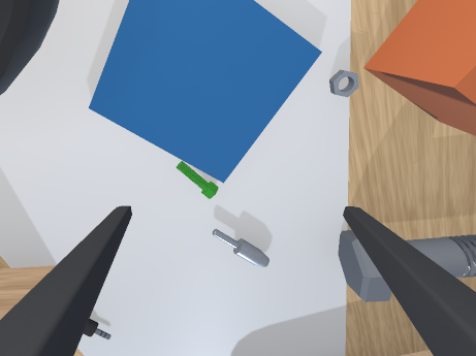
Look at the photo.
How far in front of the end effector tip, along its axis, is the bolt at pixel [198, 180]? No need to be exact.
Approximately 3 centimeters.
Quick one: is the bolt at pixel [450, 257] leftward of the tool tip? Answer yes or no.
No
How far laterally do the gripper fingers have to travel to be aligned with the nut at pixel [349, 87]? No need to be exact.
Roughly 5 centimeters right.
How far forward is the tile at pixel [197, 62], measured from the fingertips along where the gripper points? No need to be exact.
The tile at pixel [197, 62]: 3 centimeters.
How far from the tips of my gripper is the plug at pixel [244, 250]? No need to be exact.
roughly 5 centimeters
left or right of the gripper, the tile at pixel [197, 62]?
Left, no doubt.
